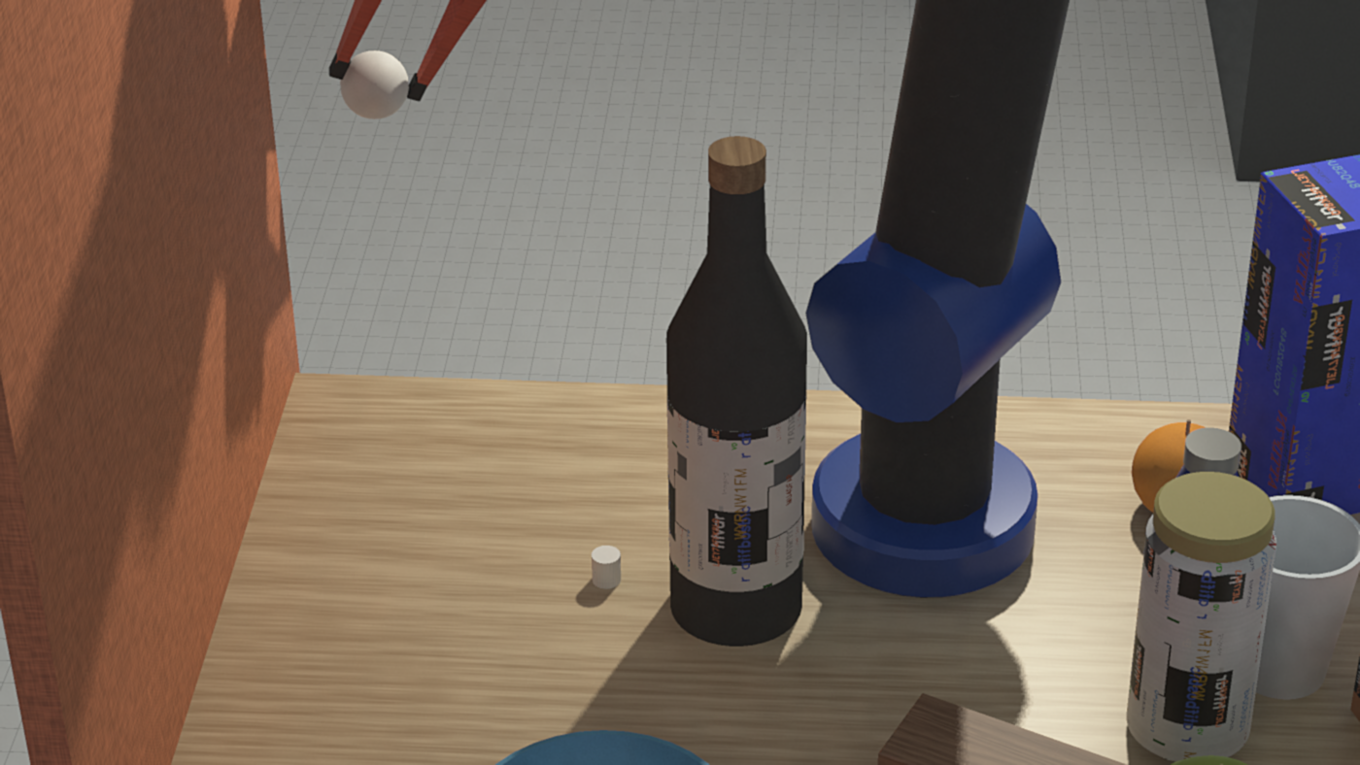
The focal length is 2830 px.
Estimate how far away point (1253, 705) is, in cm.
151.2
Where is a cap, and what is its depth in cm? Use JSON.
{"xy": [606, 567], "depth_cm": 162.8}
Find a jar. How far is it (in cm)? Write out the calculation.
Location: (1201, 615)
Opposite edges: (1138, 610), (1264, 624)
Span in pixels = √((1264 - 1138)² + (624 - 610)²) = 127 px
True span ≈ 6.5 cm
Distance = focal length × true span / span in pixels = 2830 × 6.5 / 127 = 144.8 cm
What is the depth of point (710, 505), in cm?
154.0
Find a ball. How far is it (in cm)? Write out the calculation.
Location: (374, 84)
Opposite edges: (359, 115), (390, 56)
Span in pixels = √((390 - 359)² + (115 - 56)²) = 67 px
True span ≈ 4.2 cm
Distance = focal length × true span / span in pixels = 2830 × 4.2 / 67 = 177.4 cm
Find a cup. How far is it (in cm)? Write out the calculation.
Location: (1307, 595)
Opposite edges: (1303, 696), (1317, 499)
Span in pixels = √((1317 - 1303)² + (696 - 499)²) = 197 px
True span ≈ 10.8 cm
Distance = focal length × true span / span in pixels = 2830 × 10.8 / 197 = 155.1 cm
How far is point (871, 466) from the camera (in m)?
1.628
